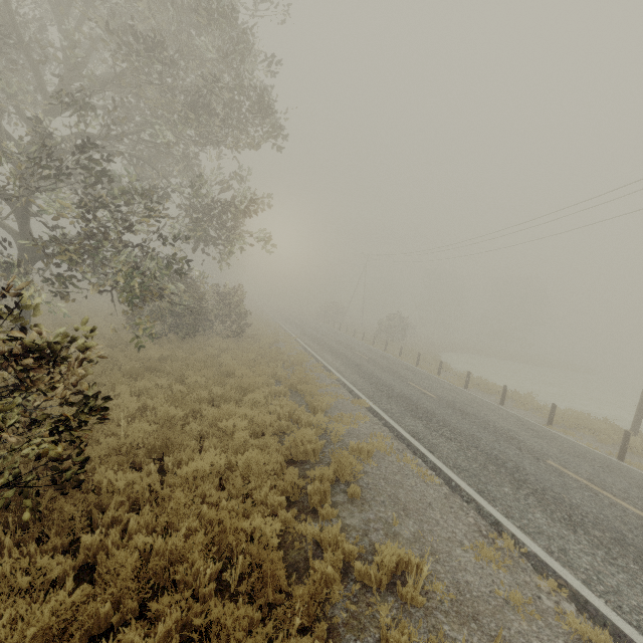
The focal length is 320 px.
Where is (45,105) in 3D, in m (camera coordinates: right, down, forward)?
(-9.44, -7.38, 11.01)

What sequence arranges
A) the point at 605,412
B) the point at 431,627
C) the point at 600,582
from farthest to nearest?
the point at 605,412 → the point at 600,582 → the point at 431,627

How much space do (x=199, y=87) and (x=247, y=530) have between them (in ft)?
39.8

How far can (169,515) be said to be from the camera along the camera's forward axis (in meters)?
4.58

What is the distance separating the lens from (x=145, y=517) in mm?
4410

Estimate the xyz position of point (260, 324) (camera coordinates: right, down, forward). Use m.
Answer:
(-5.59, 0.23, 29.56)

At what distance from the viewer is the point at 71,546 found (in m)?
4.24

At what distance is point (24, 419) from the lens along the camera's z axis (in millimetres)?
4797

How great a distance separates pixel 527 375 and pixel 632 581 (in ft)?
111

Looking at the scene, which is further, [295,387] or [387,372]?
[387,372]

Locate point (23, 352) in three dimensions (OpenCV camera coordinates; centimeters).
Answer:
(-317, 33, 342)

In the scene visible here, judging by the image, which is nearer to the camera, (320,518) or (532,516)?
(320,518)

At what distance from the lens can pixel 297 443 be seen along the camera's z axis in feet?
23.7

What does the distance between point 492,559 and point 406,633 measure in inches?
89.3

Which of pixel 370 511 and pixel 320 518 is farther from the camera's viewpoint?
pixel 370 511

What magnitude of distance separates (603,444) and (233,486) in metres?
14.4

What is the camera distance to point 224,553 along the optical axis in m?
4.56

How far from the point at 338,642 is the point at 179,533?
241 centimetres

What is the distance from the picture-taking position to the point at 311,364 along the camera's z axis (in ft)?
57.4

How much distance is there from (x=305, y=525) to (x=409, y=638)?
6.49 ft

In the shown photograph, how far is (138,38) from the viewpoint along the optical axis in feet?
28.7

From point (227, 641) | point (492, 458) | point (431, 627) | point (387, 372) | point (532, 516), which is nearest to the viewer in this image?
point (227, 641)

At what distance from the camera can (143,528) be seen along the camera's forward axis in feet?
14.5
